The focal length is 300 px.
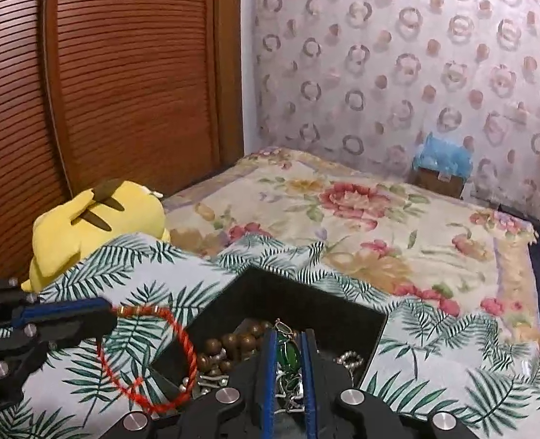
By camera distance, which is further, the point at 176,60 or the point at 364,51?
the point at 364,51

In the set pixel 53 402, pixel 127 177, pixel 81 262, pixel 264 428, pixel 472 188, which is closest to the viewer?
pixel 264 428

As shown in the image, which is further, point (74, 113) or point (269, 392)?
point (74, 113)

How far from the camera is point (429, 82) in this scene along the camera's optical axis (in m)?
1.530

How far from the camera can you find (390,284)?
0.681m

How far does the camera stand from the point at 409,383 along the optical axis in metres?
0.198

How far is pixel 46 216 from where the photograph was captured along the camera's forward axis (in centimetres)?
54.4

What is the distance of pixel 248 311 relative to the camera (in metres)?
0.267

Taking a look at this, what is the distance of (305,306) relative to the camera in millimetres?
236

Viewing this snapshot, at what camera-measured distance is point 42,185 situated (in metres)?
0.705

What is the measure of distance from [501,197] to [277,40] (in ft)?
6.094

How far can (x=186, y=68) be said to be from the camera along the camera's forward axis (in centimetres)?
105.9

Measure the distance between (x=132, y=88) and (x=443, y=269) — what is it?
44.95 inches

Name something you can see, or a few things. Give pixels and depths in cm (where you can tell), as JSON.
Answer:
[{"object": "bracelet", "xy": [155, 360]}, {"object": "green stone pendant", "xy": [289, 357], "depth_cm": 20.0}, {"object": "slatted wooden wardrobe", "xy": [49, 85]}]

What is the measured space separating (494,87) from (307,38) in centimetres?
125.2

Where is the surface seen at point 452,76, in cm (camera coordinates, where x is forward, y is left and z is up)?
(142.9, -108.8, 93.7)

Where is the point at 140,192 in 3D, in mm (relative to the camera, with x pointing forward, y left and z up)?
(704, 329, 77)

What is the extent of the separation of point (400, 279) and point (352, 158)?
146.6cm
